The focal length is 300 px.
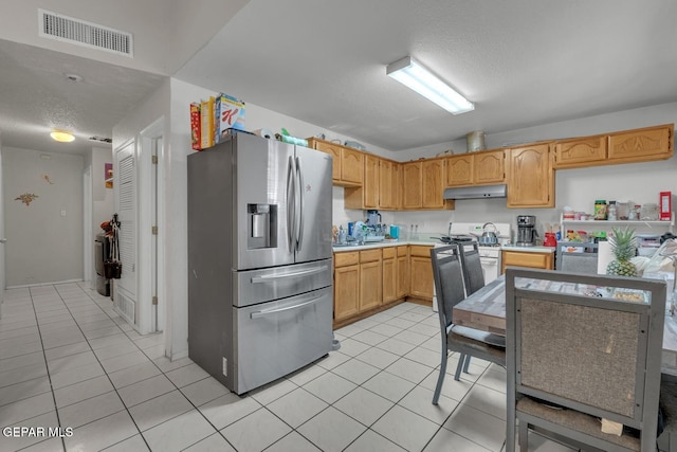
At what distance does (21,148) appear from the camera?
5.12m

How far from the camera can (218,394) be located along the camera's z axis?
209cm

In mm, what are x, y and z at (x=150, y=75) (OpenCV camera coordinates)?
(-1606, -1284, 2551)

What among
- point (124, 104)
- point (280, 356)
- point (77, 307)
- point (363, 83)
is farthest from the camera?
point (77, 307)

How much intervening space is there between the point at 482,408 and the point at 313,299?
140 cm

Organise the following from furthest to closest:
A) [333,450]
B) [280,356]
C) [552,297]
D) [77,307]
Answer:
[77,307]
[280,356]
[333,450]
[552,297]

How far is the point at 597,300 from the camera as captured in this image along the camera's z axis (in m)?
1.01

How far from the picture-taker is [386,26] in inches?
76.5

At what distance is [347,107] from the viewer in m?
3.29

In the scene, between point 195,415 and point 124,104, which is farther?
point 124,104

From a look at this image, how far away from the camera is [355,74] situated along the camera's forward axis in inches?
100

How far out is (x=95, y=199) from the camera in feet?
16.3

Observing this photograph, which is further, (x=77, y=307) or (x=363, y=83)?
(x=77, y=307)

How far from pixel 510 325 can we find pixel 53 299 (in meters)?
6.04

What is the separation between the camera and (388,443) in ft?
5.38

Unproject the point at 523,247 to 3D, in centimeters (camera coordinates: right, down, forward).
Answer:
(222, 25, 359)

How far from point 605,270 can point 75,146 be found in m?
7.03

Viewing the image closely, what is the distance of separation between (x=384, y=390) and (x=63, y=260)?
6483mm

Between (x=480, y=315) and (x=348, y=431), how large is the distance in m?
1.04

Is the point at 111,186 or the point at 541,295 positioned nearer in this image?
the point at 541,295

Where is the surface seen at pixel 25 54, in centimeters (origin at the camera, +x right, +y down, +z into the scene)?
(-230, -126, 220)

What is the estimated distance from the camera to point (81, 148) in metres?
5.17

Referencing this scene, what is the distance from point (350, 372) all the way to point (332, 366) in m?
0.17
